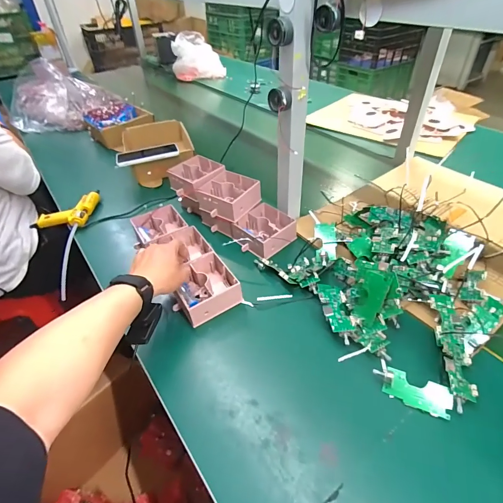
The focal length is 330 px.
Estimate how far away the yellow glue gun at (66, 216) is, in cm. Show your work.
Edge pixels: (31, 226), (100, 196)
True size: about 18.9 cm
Size in pixels = sqrt((100 - 31)^2 + (226 - 196)^2) = 75 px
Depth = focal length * true size / size in pixels = 330 * 18.9 / 75 = 83.2 cm
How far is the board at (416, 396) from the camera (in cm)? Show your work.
Edge pixels: (383, 381), (453, 406)
True size: about 10.2 cm
Size in pixels = sqrt((453 - 383)^2 + (406 - 381)^2) = 74 px
Depth = focal length * true size / size in pixels = 330 * 10.2 / 74 = 45.5 cm
